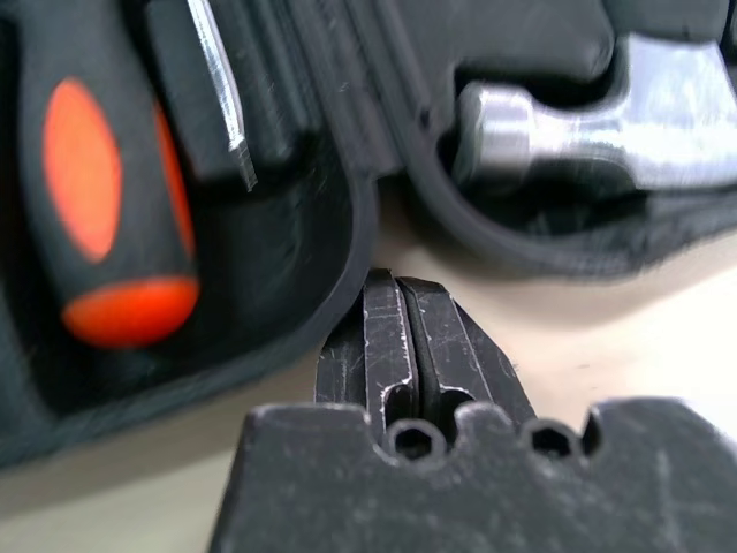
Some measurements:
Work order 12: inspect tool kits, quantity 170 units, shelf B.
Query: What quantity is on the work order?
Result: 170 units
Query: What's the distance from my viewpoint to the screwdriver handle at (97, 209), in centimetres? Round it. Don't use digits.
Result: Eight centimetres.
Query: Give an estimate of the distance between the screwdriver handle at (97, 209) and the spot at (124, 84). In centimetres, please. Round it. Don't use digits.
Result: Three centimetres.
Query: How much distance separates the camera from the spot at (150, 77), in centimetres? Round it. Don't use digits.
Result: Nine centimetres.
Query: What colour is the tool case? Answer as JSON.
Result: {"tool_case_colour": "black"}
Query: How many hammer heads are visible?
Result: There is one hammer head visible.
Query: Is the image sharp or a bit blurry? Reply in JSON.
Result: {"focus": "a bit blurry"}
